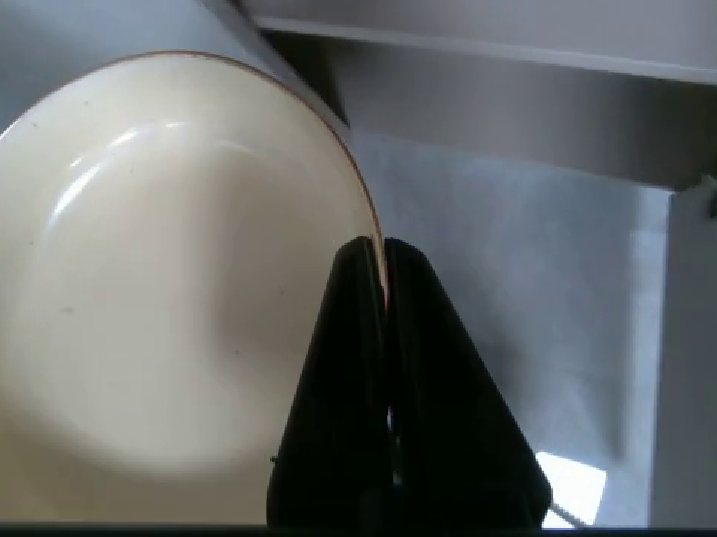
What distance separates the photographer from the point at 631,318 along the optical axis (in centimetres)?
64.3

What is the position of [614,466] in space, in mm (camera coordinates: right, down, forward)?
(346, 268, 669)

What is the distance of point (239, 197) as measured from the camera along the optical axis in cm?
20.3

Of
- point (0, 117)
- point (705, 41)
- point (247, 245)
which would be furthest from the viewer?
point (0, 117)

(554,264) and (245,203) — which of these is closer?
(245,203)

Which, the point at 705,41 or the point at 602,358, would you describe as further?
the point at 602,358

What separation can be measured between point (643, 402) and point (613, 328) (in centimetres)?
10.5

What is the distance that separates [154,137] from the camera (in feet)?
0.691

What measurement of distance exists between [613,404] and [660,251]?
21.1 centimetres

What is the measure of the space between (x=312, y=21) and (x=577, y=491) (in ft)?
2.261

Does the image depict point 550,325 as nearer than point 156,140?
No

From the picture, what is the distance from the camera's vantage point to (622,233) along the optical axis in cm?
63.7

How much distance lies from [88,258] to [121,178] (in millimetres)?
39

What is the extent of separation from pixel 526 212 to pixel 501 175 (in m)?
0.061

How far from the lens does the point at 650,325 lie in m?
0.639

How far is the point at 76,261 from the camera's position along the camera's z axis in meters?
0.211

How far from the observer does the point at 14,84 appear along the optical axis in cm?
60.0

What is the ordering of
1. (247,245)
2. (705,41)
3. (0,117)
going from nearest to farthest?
(247,245) < (705,41) < (0,117)

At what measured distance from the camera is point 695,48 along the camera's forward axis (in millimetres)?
289

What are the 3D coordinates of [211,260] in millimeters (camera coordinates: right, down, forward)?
(-61, -4, 201)

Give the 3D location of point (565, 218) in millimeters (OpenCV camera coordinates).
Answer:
(273, -66, 653)

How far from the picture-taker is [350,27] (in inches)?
13.19

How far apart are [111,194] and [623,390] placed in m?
0.666
